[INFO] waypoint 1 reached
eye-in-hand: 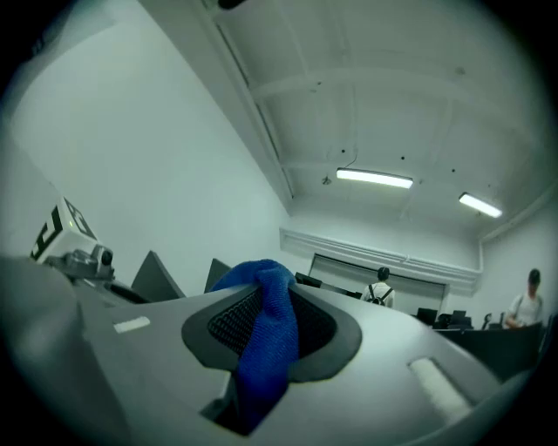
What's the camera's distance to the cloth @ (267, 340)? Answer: 0.07 m
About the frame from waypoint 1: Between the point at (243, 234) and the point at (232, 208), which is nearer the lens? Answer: the point at (232, 208)
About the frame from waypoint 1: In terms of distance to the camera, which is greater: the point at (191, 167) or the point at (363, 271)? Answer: the point at (363, 271)
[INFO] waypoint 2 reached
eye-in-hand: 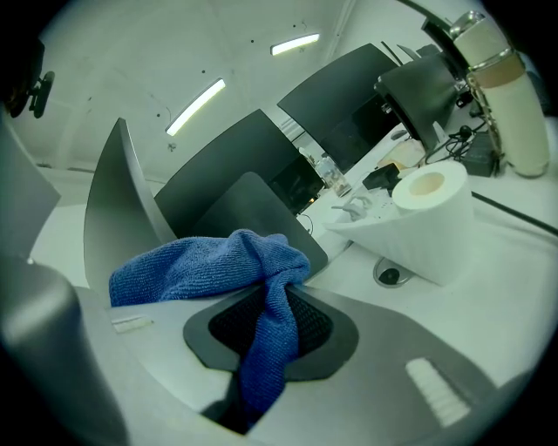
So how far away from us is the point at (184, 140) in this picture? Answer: 2.30 m
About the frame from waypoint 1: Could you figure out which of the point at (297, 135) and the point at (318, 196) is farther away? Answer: the point at (318, 196)
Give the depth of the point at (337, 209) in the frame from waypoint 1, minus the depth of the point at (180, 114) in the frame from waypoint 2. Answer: 1.70 m
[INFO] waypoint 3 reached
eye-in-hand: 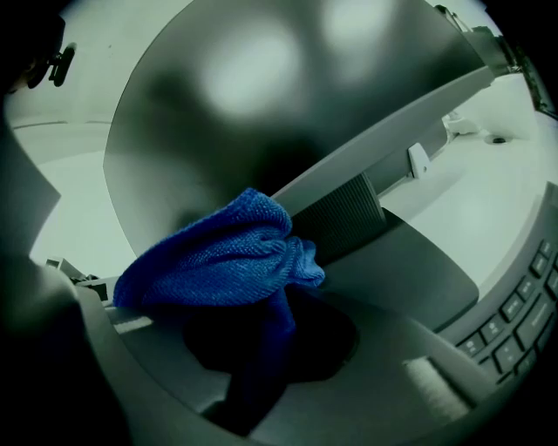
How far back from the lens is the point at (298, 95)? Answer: 0.24 m
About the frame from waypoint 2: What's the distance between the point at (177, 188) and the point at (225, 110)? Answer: 3.21 m
